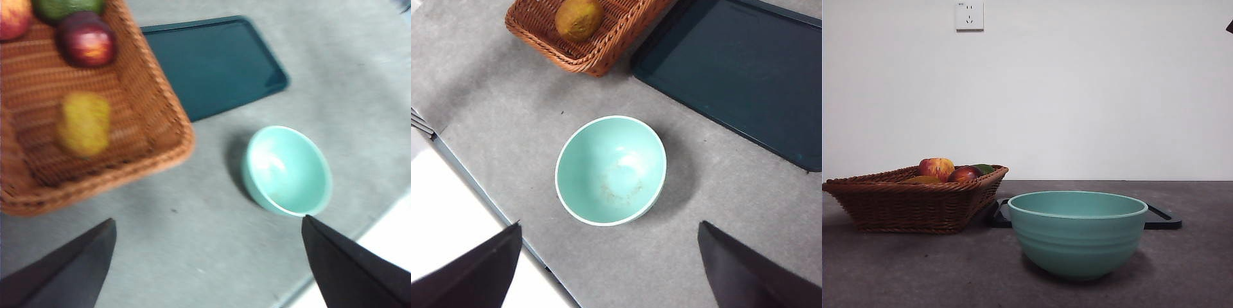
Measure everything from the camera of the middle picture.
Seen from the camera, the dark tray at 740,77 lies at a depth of thirty-six centimetres.
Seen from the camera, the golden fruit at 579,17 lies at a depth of forty centimetres.
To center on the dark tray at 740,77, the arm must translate right.
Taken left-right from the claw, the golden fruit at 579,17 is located four centimetres left.
